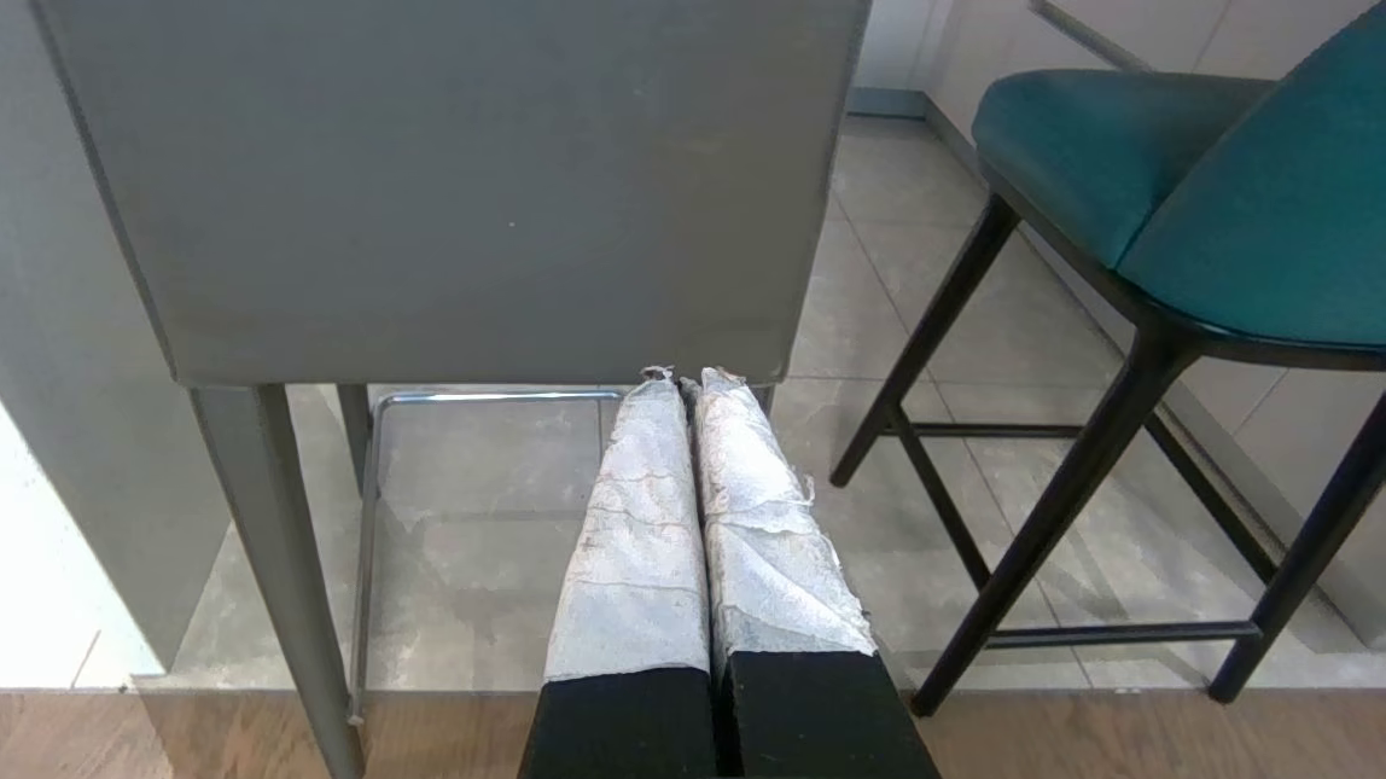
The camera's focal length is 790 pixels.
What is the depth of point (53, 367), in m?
0.657
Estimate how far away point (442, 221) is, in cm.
40.5
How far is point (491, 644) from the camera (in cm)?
93.1
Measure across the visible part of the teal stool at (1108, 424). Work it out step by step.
Physical size: about 58.2 cm
Edge pixels: (1108, 73), (1108, 643)
Apparent size = 643 - 73 = 570 px
